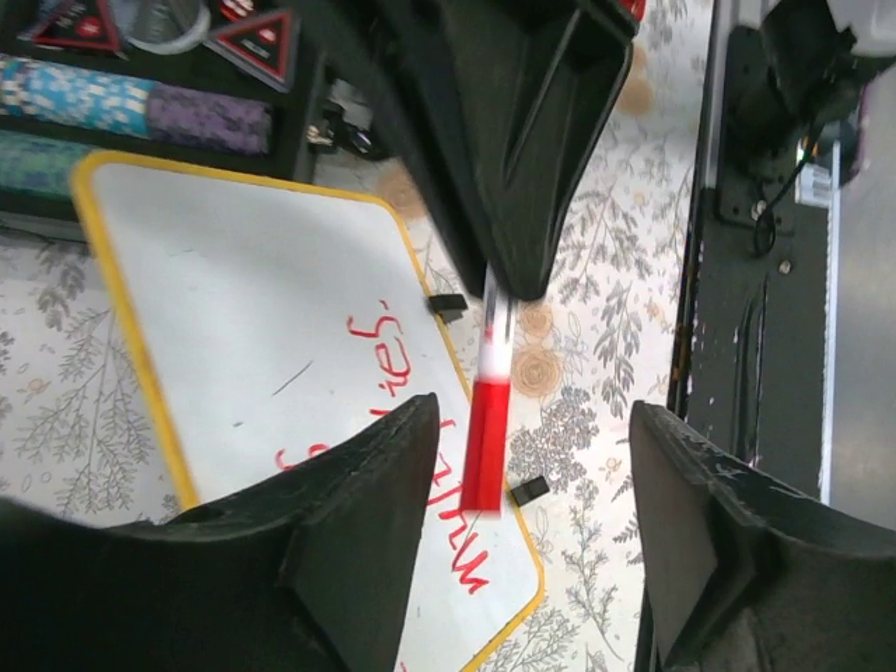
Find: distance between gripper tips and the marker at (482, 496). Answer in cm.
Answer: 3.4
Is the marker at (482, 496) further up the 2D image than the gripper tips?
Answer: no
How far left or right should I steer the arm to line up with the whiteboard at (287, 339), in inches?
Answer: left by 5.0
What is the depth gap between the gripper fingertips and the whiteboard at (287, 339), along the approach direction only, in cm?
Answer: 12.1
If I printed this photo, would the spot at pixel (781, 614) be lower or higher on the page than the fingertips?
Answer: lower
